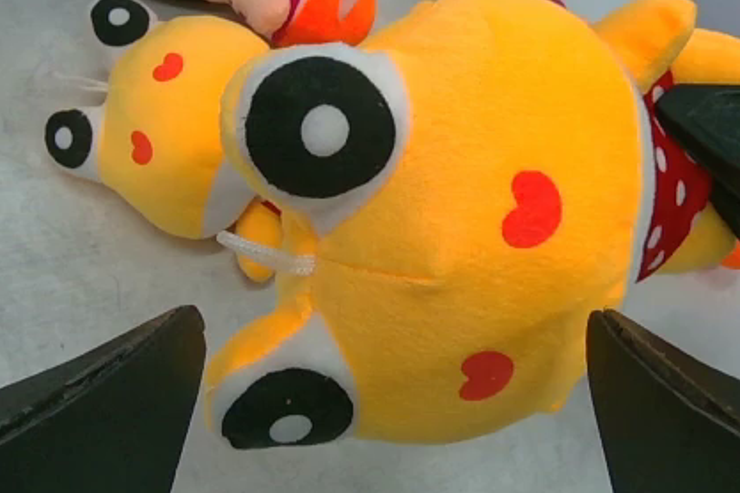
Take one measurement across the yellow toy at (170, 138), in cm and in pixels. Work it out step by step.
Real size ≈ 10.6 cm
Edges: (151, 222), (200, 17)
Size in pixels = √((200 − 151)² + (222 − 17)²) = 211 px
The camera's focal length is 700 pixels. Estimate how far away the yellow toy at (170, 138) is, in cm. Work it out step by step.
Depth = focal length × real size / size in pixels = 700 × 10.6 / 211 = 35.2 cm
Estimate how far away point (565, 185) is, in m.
0.15
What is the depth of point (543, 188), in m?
0.15
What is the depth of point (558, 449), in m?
0.44
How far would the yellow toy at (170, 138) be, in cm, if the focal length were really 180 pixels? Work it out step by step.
Depth = focal length × real size / size in pixels = 180 × 10.6 / 211 = 9.0 cm
